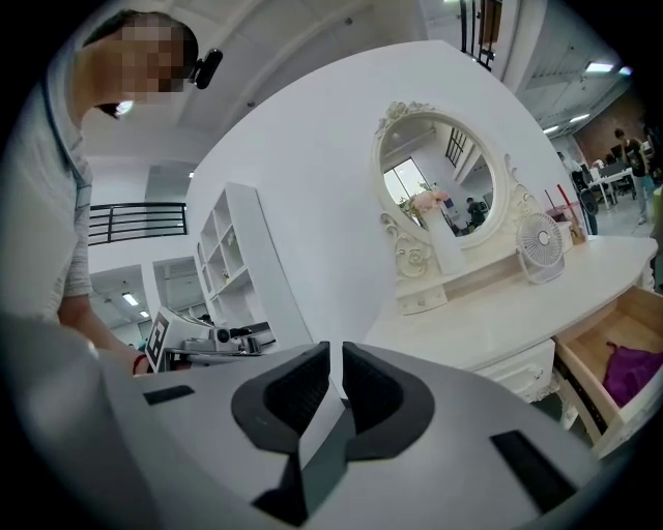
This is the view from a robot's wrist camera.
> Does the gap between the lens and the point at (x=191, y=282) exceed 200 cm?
Yes
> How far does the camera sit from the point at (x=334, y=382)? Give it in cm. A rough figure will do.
Roughly 97 cm
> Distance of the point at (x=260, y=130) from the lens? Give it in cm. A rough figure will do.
Roughly 102 cm
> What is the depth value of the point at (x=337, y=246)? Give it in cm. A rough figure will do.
Roughly 82 cm
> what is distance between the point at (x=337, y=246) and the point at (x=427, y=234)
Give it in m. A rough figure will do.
Roughly 0.44 m
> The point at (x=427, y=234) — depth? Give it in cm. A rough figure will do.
Roughly 56 cm
